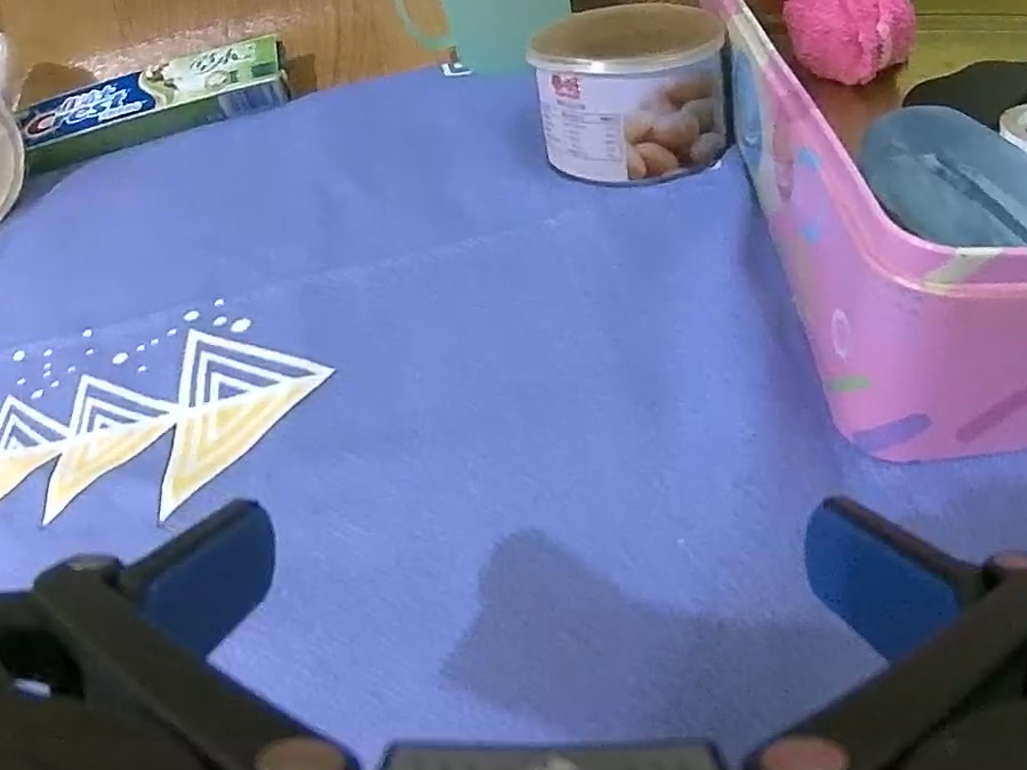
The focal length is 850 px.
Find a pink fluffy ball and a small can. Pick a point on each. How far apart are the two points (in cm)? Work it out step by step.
Pink fluffy ball: at (845, 16), depth ≈ 37.4 cm
Small can: at (628, 107), depth ≈ 32.9 cm
Offset across the image ≈ 12.6 cm
Depth offset = 37.4 - 32.9 = 4.5 cm
Total distance = √(offset across the image² + depth offset²) = √(12.6² + 4.5²) = 13.4 cm
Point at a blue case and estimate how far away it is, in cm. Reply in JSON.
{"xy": [977, 193], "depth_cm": 26.5}
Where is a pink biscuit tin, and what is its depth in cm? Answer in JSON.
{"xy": [1023, 347], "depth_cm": 18.8}
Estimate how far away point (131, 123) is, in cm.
47.5
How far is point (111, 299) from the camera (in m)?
0.33
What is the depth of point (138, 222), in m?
0.39
